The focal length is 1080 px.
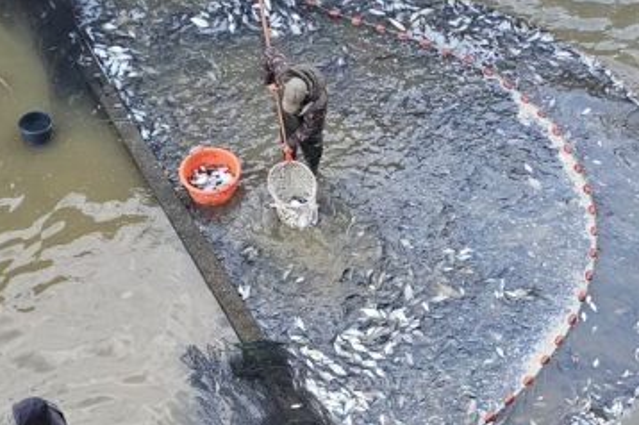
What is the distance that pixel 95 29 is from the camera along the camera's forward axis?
8848 mm

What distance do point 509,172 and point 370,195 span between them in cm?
104

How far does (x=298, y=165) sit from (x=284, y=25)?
2.08 metres

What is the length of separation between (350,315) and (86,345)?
170cm

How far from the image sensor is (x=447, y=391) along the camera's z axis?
6.54 metres

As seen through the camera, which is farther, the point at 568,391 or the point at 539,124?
the point at 539,124

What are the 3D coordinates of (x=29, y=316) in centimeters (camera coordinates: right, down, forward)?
(-189, 69, 709)

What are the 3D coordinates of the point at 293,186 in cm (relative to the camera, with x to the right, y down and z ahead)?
(-17, -17, 737)

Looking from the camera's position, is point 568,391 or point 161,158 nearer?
point 568,391

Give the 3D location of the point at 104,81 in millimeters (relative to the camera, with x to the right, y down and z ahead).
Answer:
(-1643, -999, 8422)

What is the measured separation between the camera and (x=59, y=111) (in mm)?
8314

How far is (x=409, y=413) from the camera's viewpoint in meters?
6.45

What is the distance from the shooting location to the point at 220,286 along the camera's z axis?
23.3ft

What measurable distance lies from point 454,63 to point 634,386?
3.19 metres

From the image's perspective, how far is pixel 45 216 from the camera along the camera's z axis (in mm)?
7699

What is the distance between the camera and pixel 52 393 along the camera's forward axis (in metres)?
6.64

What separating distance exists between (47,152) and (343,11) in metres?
2.70

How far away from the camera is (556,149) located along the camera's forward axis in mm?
7950

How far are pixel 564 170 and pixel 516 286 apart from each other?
1.17 meters

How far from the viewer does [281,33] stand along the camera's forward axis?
8883 millimetres

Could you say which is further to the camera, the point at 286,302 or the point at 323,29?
the point at 323,29
